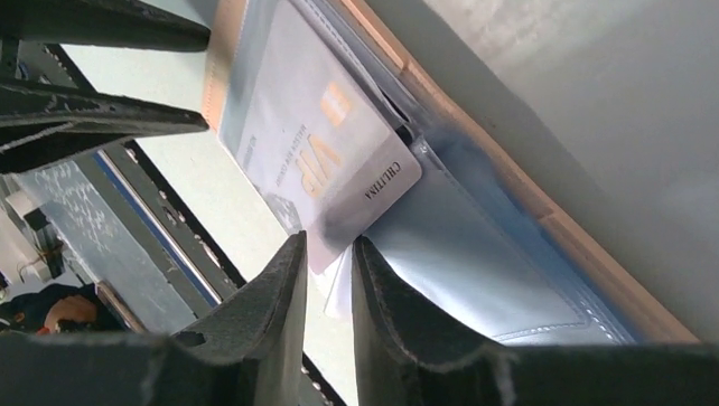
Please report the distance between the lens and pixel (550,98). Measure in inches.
3.8
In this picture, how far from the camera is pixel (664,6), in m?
0.077
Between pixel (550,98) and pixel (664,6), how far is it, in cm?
2.5
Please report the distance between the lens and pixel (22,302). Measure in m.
0.934
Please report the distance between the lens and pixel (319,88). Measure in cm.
12.2
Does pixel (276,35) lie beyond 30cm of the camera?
no
